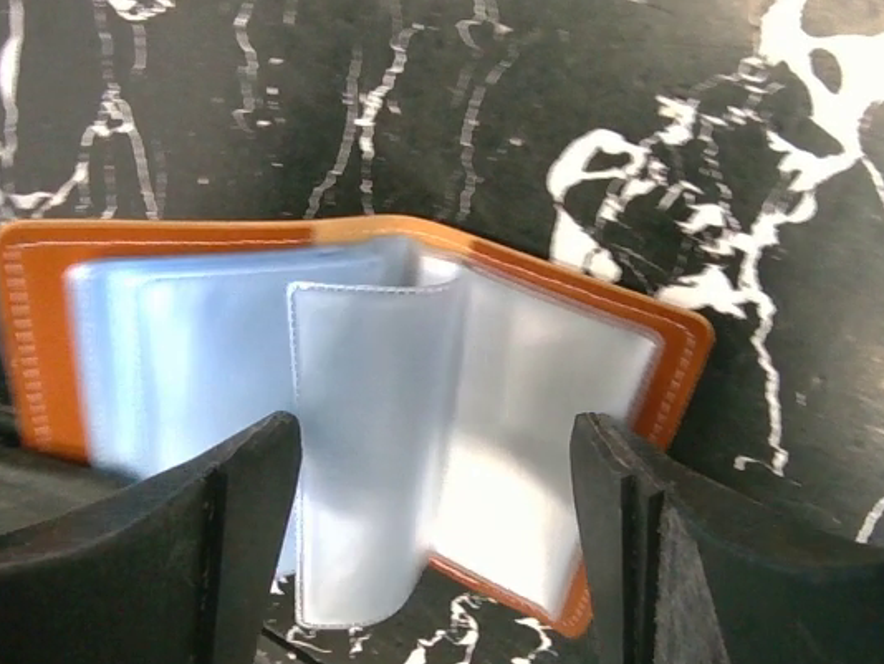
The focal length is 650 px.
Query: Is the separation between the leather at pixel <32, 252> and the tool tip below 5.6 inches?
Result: Yes
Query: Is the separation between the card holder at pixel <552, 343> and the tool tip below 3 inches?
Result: Yes
